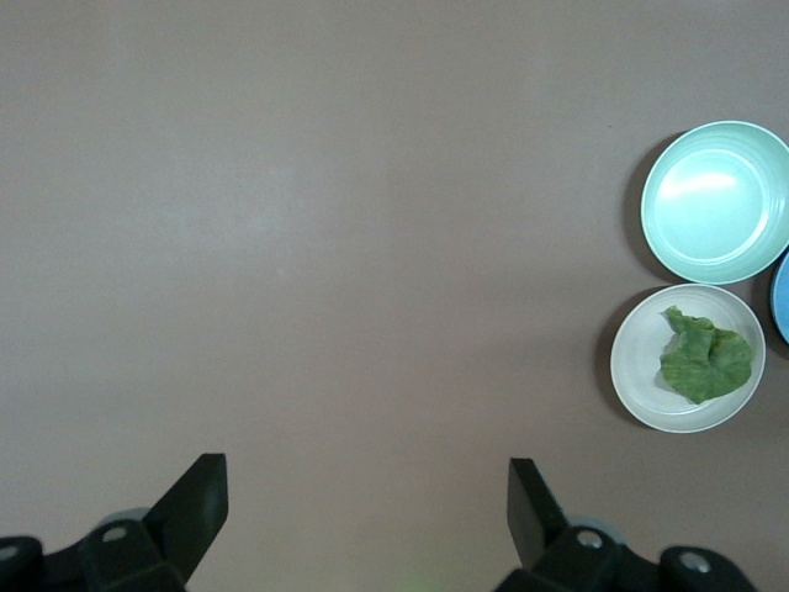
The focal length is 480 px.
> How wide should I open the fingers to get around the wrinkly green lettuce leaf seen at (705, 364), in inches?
4.2
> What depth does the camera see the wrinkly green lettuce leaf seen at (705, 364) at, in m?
0.608
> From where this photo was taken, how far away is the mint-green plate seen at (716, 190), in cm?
59.7
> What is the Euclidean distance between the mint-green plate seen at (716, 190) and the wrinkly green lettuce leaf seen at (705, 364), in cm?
22.1
